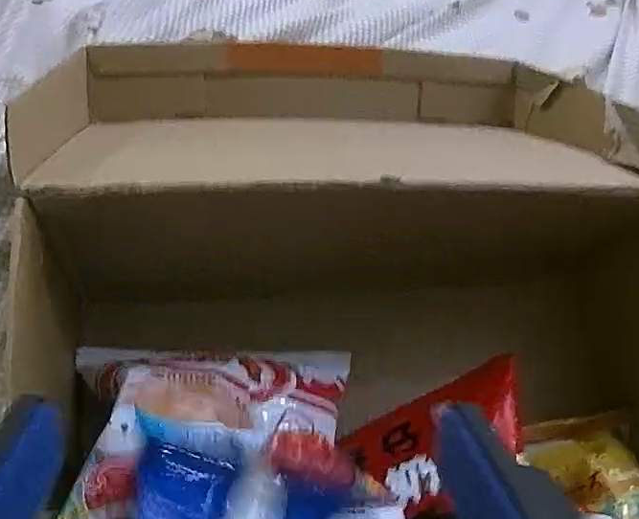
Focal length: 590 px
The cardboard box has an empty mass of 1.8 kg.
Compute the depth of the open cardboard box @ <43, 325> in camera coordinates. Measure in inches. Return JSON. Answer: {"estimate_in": 7.2}
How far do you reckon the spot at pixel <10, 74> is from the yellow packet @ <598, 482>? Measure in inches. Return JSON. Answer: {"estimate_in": 20.0}
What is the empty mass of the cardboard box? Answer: The empty mass of the cardboard box is 1.8 kg.
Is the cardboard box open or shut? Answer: The cardboard box is open.
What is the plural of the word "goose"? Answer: The plural of "goose" is "geese".
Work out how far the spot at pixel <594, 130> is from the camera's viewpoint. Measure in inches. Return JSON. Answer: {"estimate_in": 12.0}
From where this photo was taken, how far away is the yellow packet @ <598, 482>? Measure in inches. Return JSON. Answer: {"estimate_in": 9.0}
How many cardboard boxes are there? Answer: One cardboard box.
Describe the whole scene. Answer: Several brightly coloured packets, including red, blue and yellow ones, are gathered in the near part of a brown container. Dark blue gripper fingers reach in from the bottom of the view, and a pale textured cloth lies behind.
